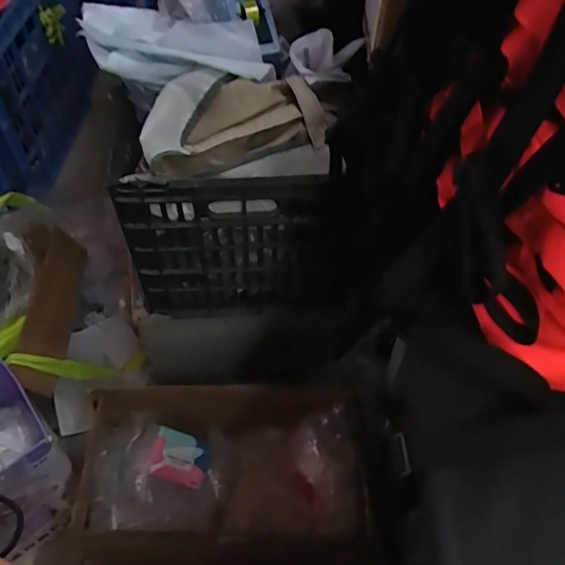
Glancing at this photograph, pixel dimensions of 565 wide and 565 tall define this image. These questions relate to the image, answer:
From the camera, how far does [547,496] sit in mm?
354

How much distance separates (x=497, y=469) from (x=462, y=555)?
0.063 m

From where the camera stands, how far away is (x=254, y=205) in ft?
2.162

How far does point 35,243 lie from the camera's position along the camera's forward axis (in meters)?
1.070

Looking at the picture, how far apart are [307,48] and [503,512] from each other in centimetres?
63.5

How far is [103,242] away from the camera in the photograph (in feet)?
4.413

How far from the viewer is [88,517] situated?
833 millimetres

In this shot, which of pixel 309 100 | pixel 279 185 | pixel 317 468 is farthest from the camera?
pixel 317 468

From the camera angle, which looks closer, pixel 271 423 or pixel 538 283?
pixel 538 283

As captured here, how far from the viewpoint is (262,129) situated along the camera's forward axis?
0.675 metres

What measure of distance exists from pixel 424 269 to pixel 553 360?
0.125 metres

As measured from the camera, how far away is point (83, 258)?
1193 mm

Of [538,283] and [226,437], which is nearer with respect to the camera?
[538,283]

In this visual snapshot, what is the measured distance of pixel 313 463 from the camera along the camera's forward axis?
820 mm

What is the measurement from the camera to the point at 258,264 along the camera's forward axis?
2.472 feet

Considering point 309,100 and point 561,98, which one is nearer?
point 561,98

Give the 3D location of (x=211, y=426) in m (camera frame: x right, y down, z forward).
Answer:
(-0.130, 0.263, 0.949)

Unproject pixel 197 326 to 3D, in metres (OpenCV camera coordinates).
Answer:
(-0.142, 0.073, 0.864)

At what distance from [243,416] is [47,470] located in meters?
0.331

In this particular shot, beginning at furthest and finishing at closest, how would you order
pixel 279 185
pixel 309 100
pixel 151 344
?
pixel 151 344, pixel 309 100, pixel 279 185

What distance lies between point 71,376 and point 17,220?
34.4 cm

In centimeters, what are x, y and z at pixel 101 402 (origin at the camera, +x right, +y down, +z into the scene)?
(-30.2, 20.2, 87.3)

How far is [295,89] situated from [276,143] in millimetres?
80
